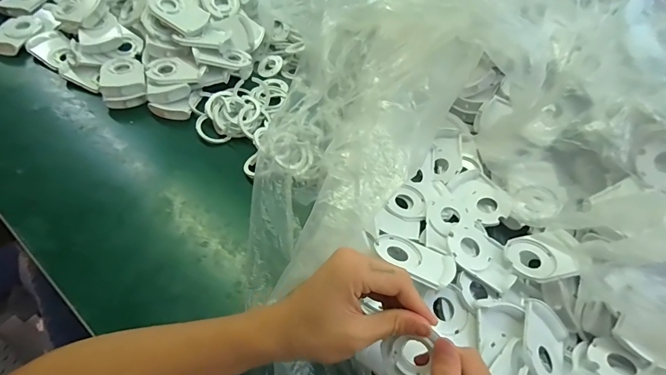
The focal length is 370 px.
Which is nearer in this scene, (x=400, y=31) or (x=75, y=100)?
(x=400, y=31)

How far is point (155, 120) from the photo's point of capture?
20.81 inches

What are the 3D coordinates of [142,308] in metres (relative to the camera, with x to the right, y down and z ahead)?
(-0.193, 0.123, 0.375)

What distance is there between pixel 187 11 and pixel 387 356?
1.793 ft

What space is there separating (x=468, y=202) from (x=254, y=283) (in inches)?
11.06

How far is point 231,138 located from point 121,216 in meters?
0.172

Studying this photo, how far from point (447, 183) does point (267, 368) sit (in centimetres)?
31.0

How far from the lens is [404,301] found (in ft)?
0.885

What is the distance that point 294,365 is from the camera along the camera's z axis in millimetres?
341

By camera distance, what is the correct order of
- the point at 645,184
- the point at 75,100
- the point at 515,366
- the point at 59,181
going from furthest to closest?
the point at 75,100 → the point at 59,181 → the point at 645,184 → the point at 515,366

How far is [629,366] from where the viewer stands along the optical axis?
1.155 feet

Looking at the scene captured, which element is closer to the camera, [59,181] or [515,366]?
[515,366]

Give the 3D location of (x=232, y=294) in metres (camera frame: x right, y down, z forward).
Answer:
(-0.106, 0.113, 0.390)

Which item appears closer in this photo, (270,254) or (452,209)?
(270,254)

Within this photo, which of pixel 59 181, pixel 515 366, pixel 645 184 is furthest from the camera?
pixel 59 181

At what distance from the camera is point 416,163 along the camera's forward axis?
16.85 inches

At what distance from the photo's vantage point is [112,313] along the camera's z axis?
0.366 m

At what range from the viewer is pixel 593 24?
1.656ft

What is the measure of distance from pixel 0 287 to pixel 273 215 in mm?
1076

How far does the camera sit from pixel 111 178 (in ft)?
1.488

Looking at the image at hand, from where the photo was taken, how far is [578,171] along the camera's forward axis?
1.686ft

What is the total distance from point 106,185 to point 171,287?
16.0 cm

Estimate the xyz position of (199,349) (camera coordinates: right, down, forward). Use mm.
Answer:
(-105, 126, 290)
